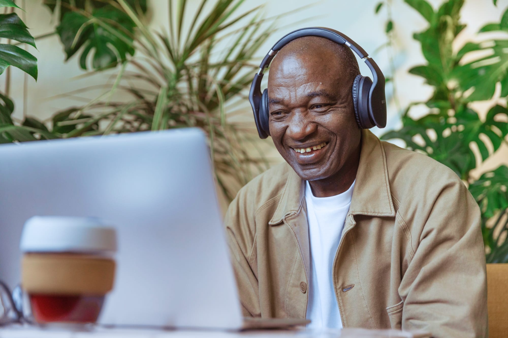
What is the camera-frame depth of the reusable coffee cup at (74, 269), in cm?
140.5
